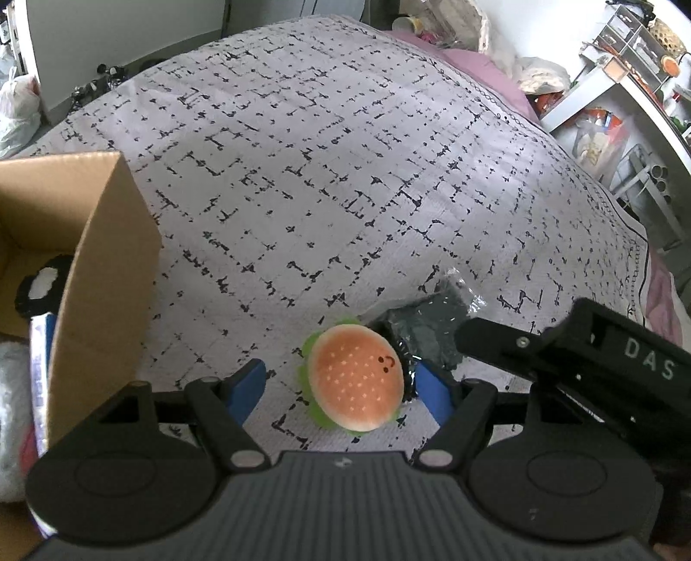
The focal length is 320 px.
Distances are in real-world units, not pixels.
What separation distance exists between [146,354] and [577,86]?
2.593ft

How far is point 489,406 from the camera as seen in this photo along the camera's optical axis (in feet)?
0.258

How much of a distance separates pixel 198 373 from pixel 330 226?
137 mm

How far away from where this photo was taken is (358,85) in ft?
1.116

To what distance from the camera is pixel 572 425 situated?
6.1 centimetres

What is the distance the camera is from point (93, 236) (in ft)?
0.320

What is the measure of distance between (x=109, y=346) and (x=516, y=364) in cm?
16.8

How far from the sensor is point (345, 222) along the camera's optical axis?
0.237 m

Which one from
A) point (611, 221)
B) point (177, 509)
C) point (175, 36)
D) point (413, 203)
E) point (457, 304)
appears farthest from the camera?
point (175, 36)

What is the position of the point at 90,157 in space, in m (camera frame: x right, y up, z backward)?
(-0.118, 0.061, -0.107)

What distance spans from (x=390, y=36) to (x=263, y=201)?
1.529ft

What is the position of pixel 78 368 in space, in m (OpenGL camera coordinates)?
(-0.096, -0.030, -0.085)

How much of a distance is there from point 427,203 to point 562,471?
0.246 metres

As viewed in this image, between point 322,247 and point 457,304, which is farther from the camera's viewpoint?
point 322,247

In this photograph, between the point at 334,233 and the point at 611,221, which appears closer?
the point at 334,233

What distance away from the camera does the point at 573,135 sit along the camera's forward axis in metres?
0.686

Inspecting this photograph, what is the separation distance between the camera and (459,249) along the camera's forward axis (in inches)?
9.65

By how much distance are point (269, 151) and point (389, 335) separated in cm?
18.2

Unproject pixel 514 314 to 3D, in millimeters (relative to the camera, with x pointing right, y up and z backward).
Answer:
(140, -22, -233)

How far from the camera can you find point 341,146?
0.910 ft

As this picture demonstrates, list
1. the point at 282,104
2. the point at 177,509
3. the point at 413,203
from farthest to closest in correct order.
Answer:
the point at 282,104
the point at 413,203
the point at 177,509

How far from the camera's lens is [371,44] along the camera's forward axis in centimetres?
40.5

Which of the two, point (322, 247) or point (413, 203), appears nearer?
point (322, 247)
